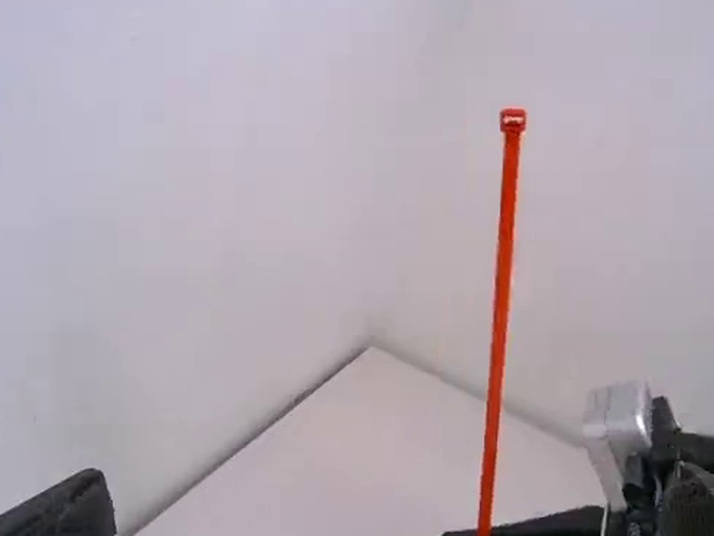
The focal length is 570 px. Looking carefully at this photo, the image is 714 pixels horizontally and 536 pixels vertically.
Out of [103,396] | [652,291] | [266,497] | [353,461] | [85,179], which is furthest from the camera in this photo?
[652,291]

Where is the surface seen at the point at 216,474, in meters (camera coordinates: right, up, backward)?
(-0.173, -0.254, -0.690)

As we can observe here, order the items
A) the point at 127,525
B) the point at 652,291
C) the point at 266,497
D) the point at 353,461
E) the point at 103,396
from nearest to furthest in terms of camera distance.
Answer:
the point at 103,396, the point at 127,525, the point at 266,497, the point at 353,461, the point at 652,291

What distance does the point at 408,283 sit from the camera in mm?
1037

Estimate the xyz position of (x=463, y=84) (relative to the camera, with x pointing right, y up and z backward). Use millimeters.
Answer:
(171, 294, -910)

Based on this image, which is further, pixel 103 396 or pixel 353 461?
pixel 353 461

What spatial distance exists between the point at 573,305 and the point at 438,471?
35.1 centimetres

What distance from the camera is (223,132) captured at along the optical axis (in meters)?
0.520

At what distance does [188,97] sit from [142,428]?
32.2 cm

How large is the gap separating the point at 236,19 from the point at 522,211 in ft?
1.894

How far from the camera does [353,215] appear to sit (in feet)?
2.683

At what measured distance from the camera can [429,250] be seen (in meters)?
1.002

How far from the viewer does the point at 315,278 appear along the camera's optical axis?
78.4cm

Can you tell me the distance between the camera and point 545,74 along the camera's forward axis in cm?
85.0

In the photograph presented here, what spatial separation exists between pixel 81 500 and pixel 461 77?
916 mm

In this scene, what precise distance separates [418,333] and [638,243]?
0.411 metres

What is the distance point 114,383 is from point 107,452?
0.245 feet

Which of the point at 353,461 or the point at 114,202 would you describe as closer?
the point at 114,202

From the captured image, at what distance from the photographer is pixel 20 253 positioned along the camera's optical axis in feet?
1.270

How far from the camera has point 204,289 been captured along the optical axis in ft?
1.890

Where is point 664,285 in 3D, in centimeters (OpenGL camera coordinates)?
(47.2, -2.6, -84.0)

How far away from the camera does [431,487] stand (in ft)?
2.505
